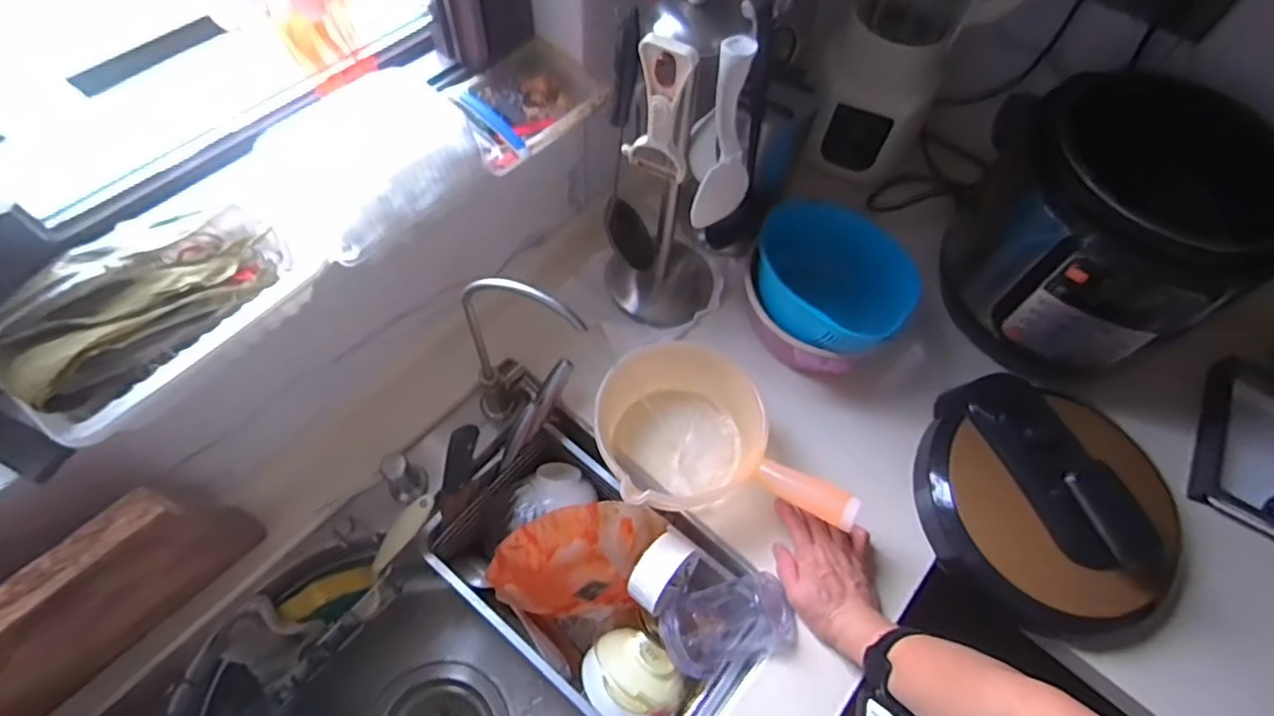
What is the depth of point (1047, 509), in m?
0.652
